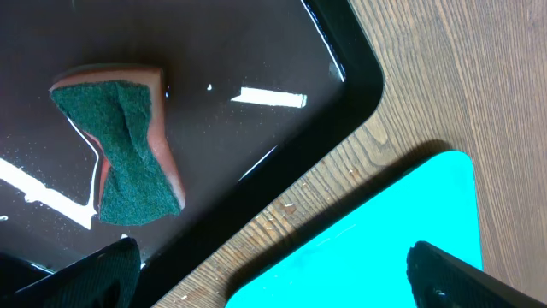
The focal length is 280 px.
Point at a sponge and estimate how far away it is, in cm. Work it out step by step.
Pixel: (120, 154)
Endpoints: (103, 68), (132, 225)
Apparent size = √((132 − 103)² + (225 − 68)²) = 160 px
Physical size ≈ 9.5 cm
Distance = focal length × physical size ÷ apparent size = 280 × 9.5 ÷ 160 = 16.6 cm
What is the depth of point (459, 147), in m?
0.299
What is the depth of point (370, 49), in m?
0.166
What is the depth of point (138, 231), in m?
0.206
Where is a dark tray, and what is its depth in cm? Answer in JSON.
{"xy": [282, 102], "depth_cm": 20.3}
